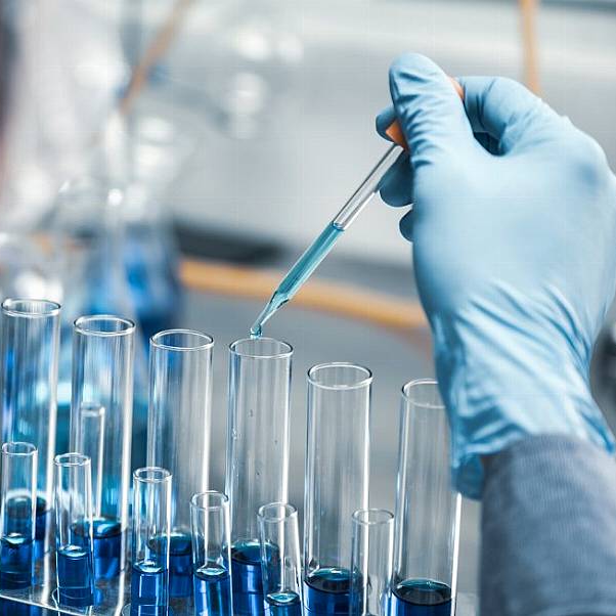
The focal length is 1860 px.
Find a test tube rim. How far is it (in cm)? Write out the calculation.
Position in the image: (181, 348)
Edges: (149, 339), (213, 342)
Apparent size = sqrt((213 - 149)^2 + (342 - 339)^2) = 64 px
True size ≈ 2.5 cm
Depth = focal length * true size / apparent size = 1860 * 2.5 / 64 = 72.7 cm
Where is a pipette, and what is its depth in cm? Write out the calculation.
Position in the image: (336, 226)
Edges: (252, 335), (452, 78)
Apparent size = sqrt((452 - 252)^2 + (335 - 78)^2) = 326 px
True size ≈ 13.5 cm
Depth = focal length * true size / apparent size = 1860 * 13.5 / 326 = 77.0 cm
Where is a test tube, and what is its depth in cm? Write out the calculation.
Position in the image: (180, 433)
Edges: (180, 328), (182, 595)
Apparent size = sqrt((182 - 180)^2 + (595 - 328)^2) = 267 px
True size ≈ 10.7 cm
Depth = focal length * true size / apparent size = 1860 * 10.7 / 267 = 74.5 cm
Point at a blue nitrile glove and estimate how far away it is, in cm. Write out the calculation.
Position in the image: (506, 257)
Edges: (475, 78), (532, 433)
Apparent size = sqrt((532 - 475)^2 + (433 - 78)^2) = 360 px
True size ≈ 13.9 cm
Depth = focal length * true size / apparent size = 1860 * 13.9 / 360 = 71.8 cm
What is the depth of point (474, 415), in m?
0.678
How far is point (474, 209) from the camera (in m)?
0.714
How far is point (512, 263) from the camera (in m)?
0.713
